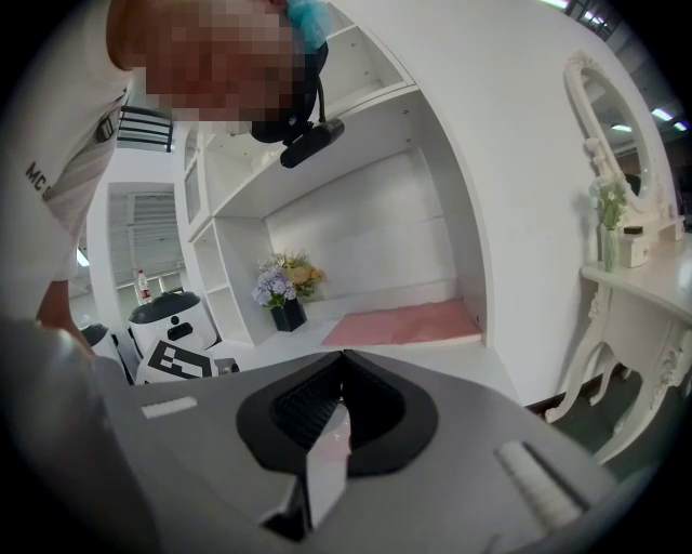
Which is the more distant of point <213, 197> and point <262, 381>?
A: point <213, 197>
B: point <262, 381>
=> A
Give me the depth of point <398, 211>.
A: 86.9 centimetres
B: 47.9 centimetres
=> B
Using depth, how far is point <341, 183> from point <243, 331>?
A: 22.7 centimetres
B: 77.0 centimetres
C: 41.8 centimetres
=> B
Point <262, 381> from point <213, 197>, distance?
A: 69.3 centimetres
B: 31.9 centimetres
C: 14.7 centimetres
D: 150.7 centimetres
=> A
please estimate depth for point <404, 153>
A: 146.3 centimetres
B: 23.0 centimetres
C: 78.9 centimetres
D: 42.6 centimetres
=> D
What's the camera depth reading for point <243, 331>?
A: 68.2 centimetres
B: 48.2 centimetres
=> A
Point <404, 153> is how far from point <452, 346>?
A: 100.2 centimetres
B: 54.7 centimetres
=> B
